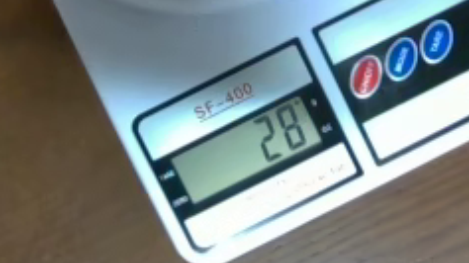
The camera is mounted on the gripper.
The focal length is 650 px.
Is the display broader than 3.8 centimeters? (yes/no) No.
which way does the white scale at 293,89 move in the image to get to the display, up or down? Down.
